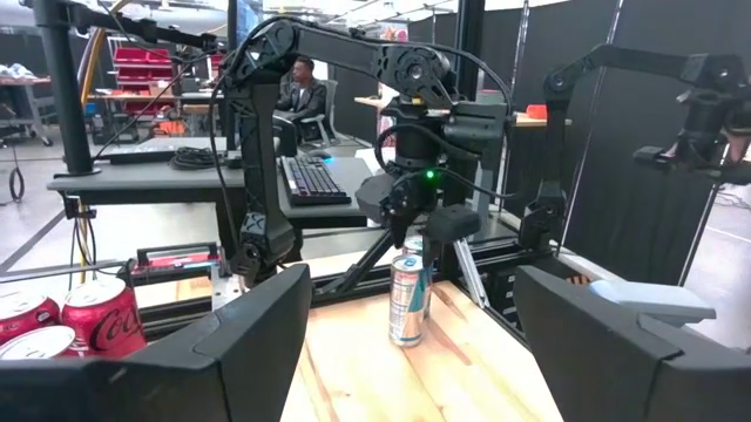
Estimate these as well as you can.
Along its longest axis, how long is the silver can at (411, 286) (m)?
about 0.142 metres

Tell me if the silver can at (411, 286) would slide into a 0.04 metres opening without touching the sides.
no

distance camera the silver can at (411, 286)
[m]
about 0.548 metres

